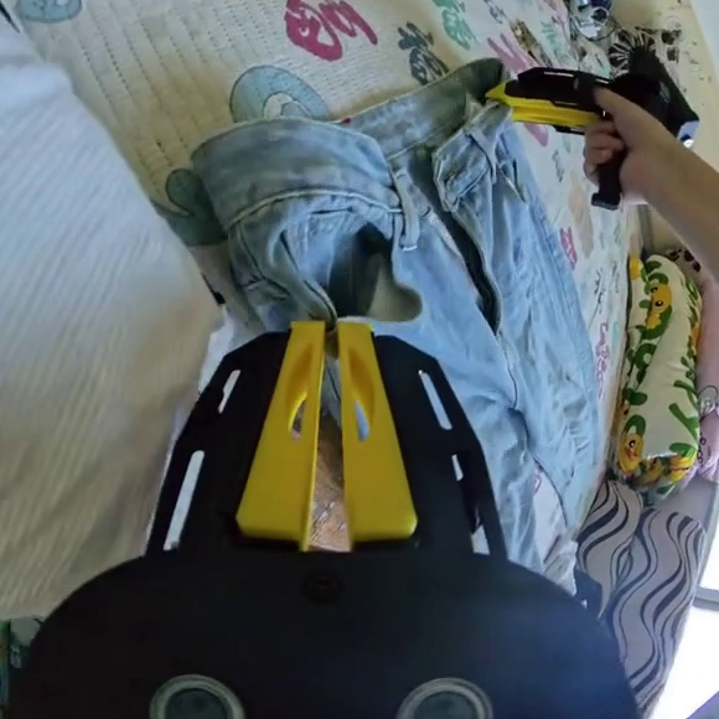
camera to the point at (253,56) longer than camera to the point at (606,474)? No.
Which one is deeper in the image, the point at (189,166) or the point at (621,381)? For the point at (621,381) versus the point at (189,166), the deeper object is the point at (621,381).
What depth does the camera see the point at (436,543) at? Looking through the camera, the point at (436,543) is about 2.5 in away.
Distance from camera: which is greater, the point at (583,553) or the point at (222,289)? Checking the point at (583,553) against the point at (222,289), the farther from the camera turns out to be the point at (583,553).
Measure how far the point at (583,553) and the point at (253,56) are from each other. The actual distance between the point at (583,553) and the point at (253,56) is close to 63.3 in.
